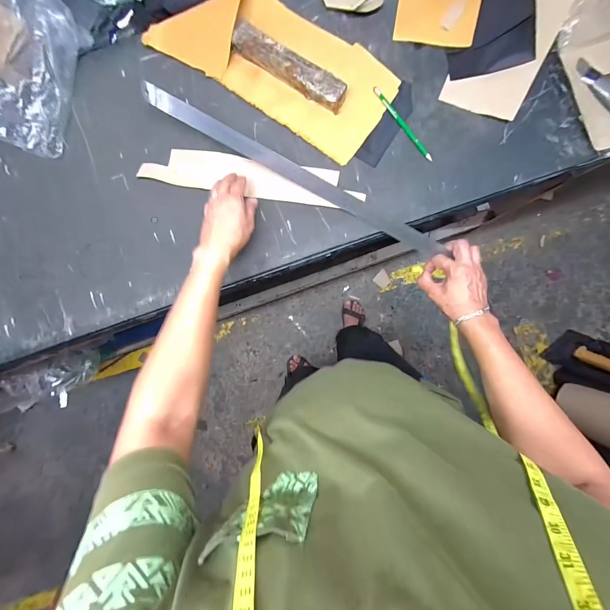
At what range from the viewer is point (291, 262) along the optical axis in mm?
535

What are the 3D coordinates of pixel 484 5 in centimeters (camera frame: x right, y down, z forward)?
(31.2, -52.0, 50.1)

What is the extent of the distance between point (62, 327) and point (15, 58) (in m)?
0.553

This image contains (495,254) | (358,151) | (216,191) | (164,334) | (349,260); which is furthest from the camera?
(495,254)

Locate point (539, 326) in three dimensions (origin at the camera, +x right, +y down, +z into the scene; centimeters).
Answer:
(113.4, 10.4, 139.2)

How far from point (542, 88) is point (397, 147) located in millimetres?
267

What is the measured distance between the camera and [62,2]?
54.2 cm

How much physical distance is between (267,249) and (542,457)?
0.491 metres

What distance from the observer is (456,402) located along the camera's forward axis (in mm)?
464

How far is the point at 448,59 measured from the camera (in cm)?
51.7

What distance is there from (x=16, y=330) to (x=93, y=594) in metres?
0.575

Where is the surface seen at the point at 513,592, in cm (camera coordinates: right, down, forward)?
(11.2, 15.4, 15.5)

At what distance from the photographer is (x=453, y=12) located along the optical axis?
505 mm

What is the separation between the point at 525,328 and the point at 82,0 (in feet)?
5.919

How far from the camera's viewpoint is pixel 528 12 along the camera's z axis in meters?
0.481

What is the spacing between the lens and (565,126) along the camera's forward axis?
1.650ft

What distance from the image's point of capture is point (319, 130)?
52.2 cm

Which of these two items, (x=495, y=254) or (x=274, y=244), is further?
(x=495, y=254)

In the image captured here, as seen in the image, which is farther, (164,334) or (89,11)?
(89,11)

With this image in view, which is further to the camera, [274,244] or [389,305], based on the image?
[389,305]

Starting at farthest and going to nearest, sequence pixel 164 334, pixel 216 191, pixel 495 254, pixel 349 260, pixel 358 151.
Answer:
pixel 495 254, pixel 349 260, pixel 358 151, pixel 216 191, pixel 164 334

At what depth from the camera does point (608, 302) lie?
138.8 cm

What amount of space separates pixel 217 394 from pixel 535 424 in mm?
1332
